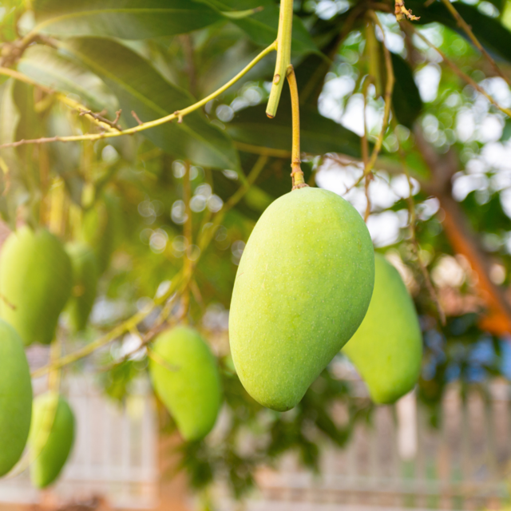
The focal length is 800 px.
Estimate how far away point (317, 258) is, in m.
0.417
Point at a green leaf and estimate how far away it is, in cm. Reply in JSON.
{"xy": [155, 103], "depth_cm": 63.2}
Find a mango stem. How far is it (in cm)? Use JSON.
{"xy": [296, 132], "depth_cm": 41.7}
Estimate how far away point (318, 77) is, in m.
0.741
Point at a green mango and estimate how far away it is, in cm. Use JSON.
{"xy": [298, 293], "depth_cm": 41.2}
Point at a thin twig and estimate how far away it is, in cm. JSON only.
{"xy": [414, 235], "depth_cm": 55.9}
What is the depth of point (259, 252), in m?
0.423
